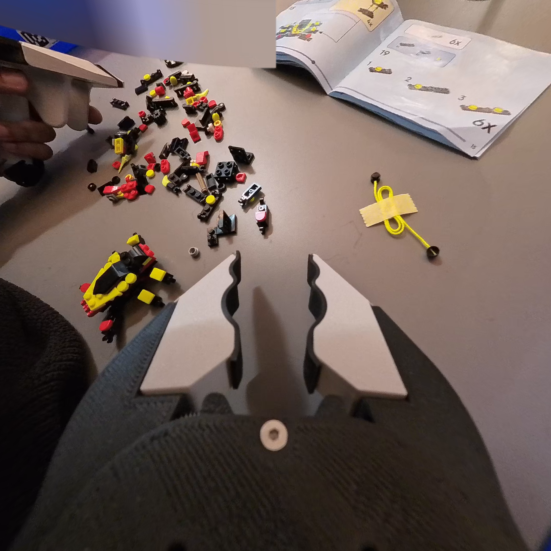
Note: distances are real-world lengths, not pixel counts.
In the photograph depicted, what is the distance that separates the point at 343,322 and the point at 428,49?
25.6 cm

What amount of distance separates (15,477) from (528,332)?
292mm

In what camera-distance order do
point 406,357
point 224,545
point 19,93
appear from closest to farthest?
point 224,545 → point 406,357 → point 19,93

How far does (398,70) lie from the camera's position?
193 millimetres

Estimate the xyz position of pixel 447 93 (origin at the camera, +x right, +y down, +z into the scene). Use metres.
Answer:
(0.131, -0.139, 0.176)

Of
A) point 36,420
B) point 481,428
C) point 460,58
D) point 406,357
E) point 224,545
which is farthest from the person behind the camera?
point 460,58

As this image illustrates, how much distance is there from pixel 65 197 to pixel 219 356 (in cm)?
30.1

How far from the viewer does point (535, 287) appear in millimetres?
126

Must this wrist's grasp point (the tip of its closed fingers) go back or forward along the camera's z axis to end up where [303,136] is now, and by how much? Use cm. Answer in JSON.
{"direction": "forward", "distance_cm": 4.9}

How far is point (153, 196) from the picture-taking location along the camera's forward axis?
0.222 metres

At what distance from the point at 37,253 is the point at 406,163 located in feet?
1.143

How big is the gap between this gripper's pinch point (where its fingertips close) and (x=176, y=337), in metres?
0.089

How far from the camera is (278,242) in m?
0.174

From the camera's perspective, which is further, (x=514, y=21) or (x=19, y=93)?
(x=19, y=93)

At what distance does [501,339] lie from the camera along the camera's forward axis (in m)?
0.122

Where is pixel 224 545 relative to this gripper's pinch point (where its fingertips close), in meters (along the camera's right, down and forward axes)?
(-0.008, 0.058, -0.116)

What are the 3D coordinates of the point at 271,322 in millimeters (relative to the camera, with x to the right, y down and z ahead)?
(-3, 32, 155)

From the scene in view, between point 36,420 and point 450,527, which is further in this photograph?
point 36,420

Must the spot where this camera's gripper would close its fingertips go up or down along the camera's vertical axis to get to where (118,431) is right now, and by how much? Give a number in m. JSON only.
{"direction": "down", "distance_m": 0.051}

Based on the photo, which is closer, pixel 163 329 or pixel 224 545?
pixel 224 545

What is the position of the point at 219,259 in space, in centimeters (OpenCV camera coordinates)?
(-4.4, -1.3, 18.1)

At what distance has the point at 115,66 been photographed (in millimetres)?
324

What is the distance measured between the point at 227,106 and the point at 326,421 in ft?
0.941

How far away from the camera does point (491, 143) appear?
0.156 metres

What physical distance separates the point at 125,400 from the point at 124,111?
1.157ft

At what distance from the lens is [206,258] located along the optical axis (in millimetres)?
184

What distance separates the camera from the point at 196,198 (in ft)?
0.667
